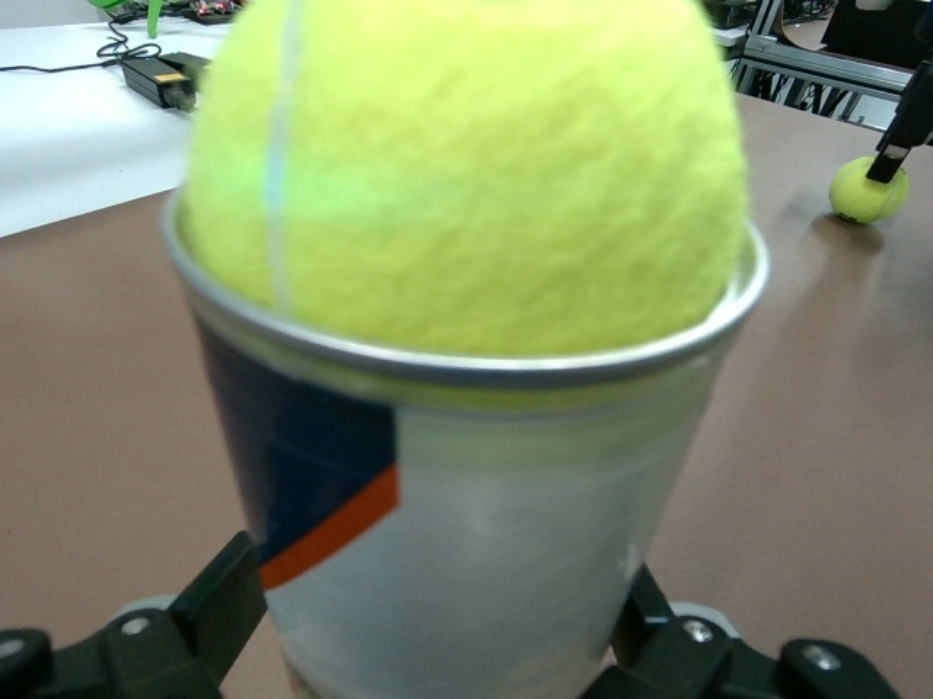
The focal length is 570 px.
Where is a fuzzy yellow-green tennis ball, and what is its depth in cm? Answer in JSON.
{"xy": [497, 178], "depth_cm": 6.2}
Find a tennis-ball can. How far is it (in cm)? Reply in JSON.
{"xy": [455, 510], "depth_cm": 7.6}
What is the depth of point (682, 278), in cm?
7.1
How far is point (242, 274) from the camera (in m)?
0.068
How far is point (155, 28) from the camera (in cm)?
89.0
